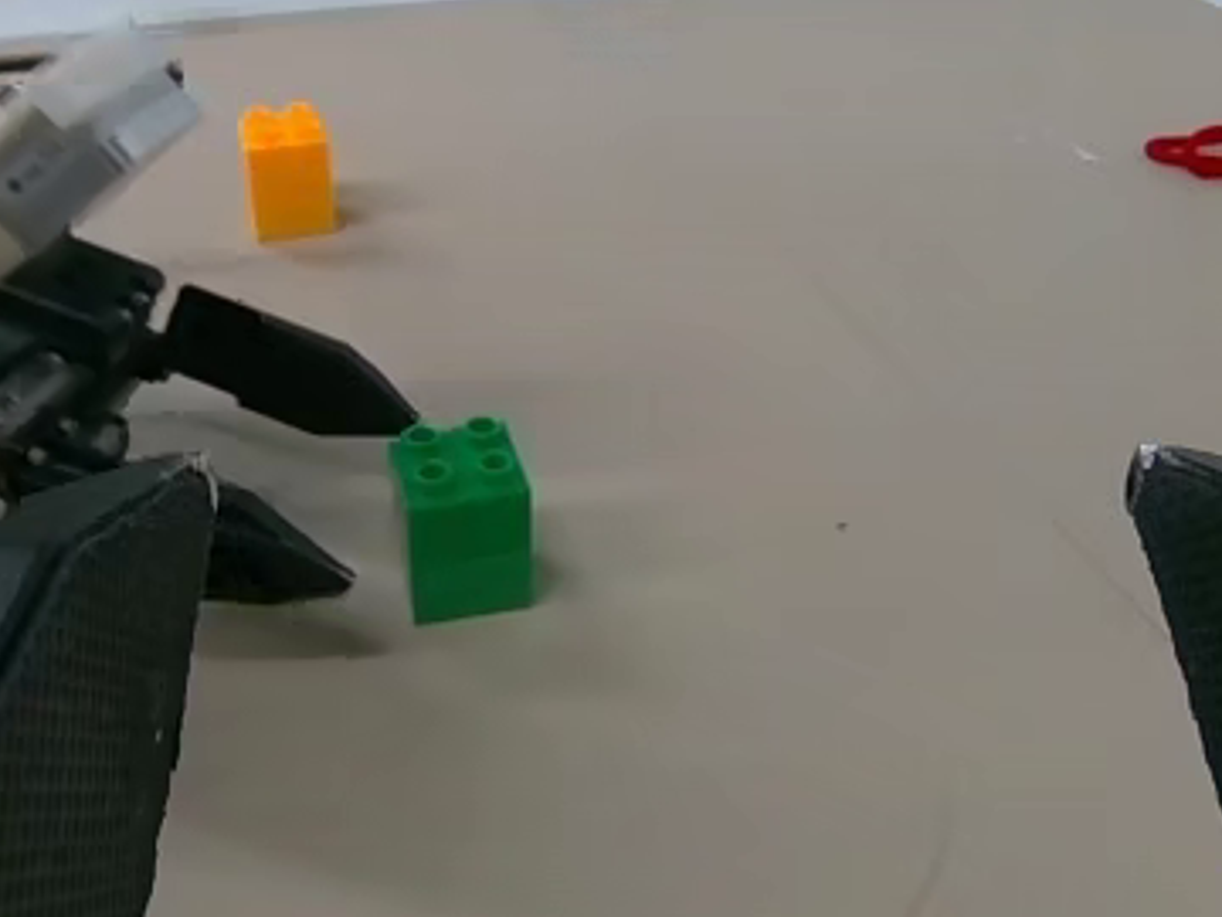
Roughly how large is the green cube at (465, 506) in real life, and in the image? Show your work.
Actual size ≈ 4.4 cm
Edges: (455, 434), (481, 612)
Size in pixels = sqrt((481 - 455)^2 + (612 - 434)^2) = 180 px
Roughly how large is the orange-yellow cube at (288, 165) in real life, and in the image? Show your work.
Actual size ≈ 4.7 cm
Edges: (281, 112), (299, 237)
Size in pixels = sqrt((299 - 281)^2 + (237 - 112)^2) = 126 px
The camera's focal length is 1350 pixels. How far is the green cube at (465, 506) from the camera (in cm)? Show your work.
Distance = focal length * actual size / size in pixels = 1350 * 4.4 / 180 = 33.0 cm
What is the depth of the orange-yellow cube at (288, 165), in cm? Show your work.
Distance = focal length * actual size / size in pixels = 1350 * 4.7 / 126 = 50.4 cm
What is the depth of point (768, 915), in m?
0.258
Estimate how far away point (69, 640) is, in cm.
7.3
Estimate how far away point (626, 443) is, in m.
0.397
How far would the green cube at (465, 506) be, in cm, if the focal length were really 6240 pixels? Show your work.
Distance = focal length * actual size / size in pixels = 6240 * 4.4 / 180 = 152.5 cm
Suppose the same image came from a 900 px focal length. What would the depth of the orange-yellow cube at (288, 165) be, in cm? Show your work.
Distance = focal length * actual size / size in pixels = 900 * 4.7 / 126 = 33.6 cm
